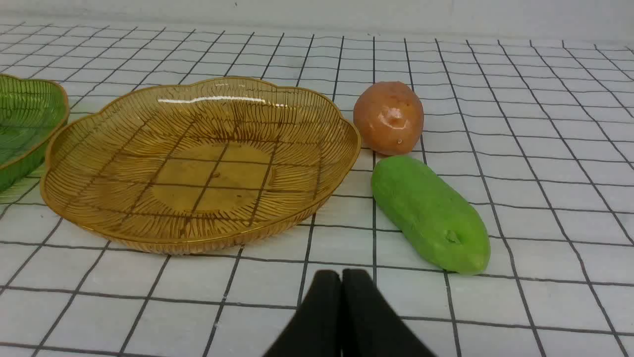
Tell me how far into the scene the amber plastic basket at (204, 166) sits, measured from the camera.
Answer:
0.410 m.
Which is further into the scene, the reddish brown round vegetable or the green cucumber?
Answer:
The reddish brown round vegetable.
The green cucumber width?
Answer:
0.048 m.
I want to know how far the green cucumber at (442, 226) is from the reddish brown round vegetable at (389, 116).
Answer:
0.138 m.
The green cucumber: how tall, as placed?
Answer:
0.044 m.
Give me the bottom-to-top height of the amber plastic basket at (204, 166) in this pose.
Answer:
0.038 m.
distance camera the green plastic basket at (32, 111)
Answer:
0.463 m.
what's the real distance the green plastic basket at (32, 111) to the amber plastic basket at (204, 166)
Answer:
0.206 m.
